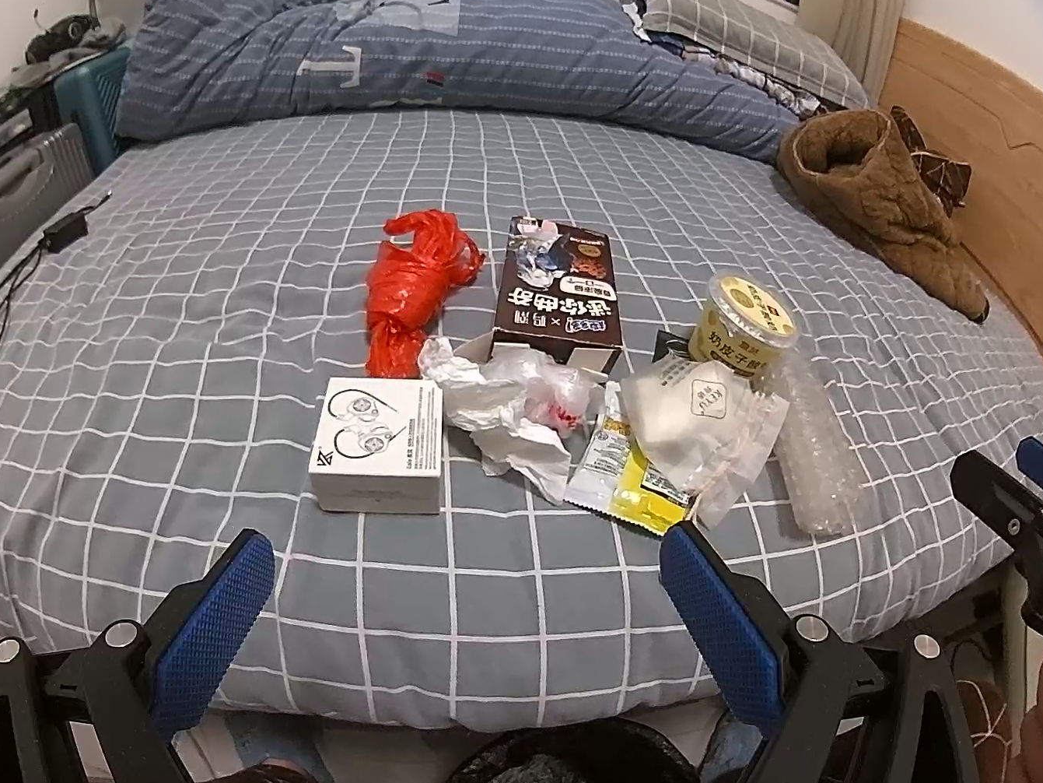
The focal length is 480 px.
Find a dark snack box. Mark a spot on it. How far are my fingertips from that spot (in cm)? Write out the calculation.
Where the fingertips would meet: at (464, 528), depth ~ 13.1 cm
Dark snack box: at (558, 293), depth ~ 34.3 cm
Ahead = object depth - fingertip depth = 34.3 - 13.1 = 21.2 cm
Right of the fingertips ~ 6.9 cm
Down from the fingertips ~ -11.6 cm
Total distance = sqrt(ahead**2 + right**2 + down**2) = sqrt(21.2**2 + 6.9**2 + (-11.6)**2) = 25.1 cm
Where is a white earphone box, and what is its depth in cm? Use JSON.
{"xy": [380, 445], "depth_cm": 25.1}
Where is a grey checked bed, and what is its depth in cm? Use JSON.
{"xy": [158, 328], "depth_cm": 36.4}
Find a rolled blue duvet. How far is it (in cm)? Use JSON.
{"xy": [439, 56], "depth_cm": 71.7}
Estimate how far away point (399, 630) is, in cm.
22.9
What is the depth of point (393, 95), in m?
0.787
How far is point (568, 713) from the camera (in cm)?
22.7
